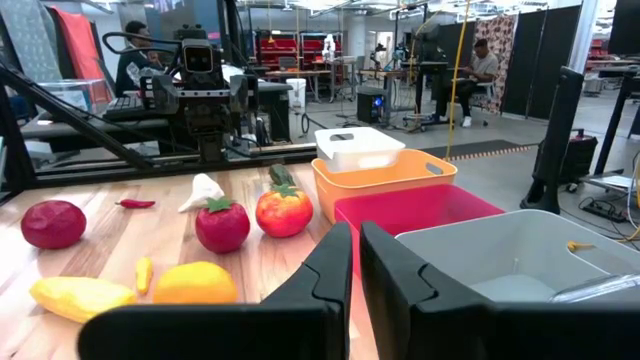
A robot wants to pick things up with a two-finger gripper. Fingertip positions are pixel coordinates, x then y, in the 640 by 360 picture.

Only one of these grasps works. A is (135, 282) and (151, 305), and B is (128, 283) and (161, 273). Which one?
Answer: B

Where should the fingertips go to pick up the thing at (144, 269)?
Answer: [[126, 283], [161, 275]]

